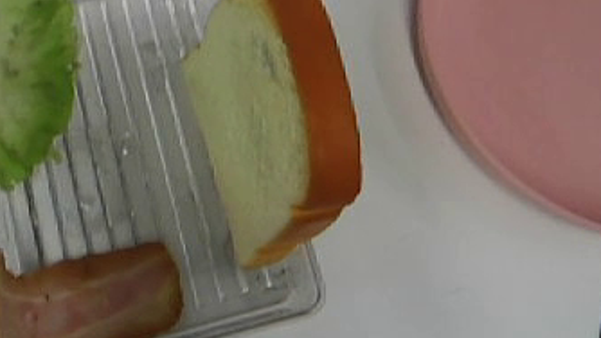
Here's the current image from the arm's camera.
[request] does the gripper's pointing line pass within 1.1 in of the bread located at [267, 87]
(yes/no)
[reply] No.
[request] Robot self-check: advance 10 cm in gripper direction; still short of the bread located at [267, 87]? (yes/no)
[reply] Yes.
